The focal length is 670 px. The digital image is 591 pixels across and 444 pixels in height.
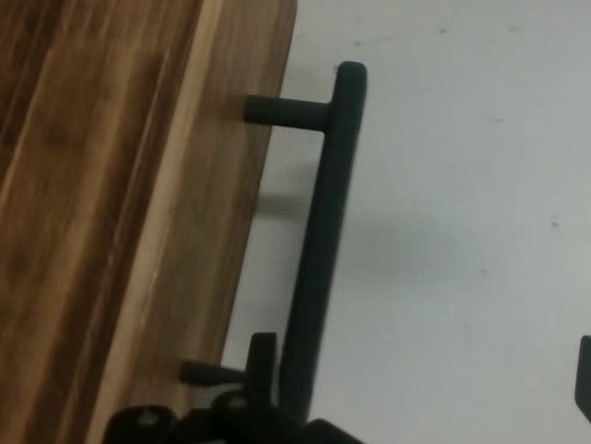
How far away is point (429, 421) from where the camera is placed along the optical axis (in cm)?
33.0

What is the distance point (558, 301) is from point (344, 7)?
217mm

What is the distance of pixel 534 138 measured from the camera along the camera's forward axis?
36.8cm

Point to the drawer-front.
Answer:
[87,189]

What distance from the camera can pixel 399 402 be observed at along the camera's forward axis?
33.6 cm

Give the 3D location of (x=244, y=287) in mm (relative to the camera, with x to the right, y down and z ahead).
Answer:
(-28, 36, 371)

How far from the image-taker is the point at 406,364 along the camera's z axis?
13.43 inches

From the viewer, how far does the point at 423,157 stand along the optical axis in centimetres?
37.7

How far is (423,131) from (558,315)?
0.124 meters

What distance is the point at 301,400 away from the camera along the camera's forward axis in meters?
0.255

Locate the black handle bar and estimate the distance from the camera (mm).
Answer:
[316,244], 269 mm

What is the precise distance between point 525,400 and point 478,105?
16.3cm

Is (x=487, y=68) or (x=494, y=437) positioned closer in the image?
(x=494, y=437)

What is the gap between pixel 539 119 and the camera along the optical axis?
1.218 feet

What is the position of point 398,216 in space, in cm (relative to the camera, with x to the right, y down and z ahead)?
(5.6, -0.3, 36.9)

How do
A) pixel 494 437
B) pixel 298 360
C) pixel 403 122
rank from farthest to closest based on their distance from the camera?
pixel 403 122 > pixel 494 437 > pixel 298 360

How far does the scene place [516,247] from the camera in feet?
1.149

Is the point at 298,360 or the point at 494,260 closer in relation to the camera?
the point at 298,360
